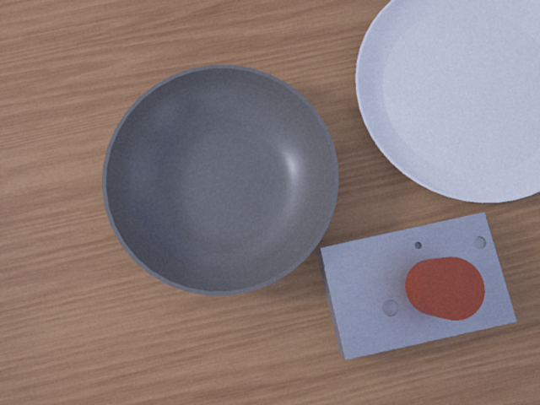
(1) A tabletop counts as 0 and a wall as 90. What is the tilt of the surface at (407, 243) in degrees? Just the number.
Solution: 0
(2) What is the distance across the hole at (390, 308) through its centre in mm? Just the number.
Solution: 12
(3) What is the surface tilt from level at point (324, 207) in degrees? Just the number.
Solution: 63
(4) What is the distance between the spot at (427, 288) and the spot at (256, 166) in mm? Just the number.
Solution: 160
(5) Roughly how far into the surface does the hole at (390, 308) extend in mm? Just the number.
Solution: 4
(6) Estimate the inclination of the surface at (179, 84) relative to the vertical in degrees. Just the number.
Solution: 26
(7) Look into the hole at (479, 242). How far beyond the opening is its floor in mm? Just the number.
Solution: 3
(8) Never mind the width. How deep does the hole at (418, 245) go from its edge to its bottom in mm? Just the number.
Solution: 6
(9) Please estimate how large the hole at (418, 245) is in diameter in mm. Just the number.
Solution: 5
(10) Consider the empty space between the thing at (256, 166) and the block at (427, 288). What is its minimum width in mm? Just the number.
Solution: 9
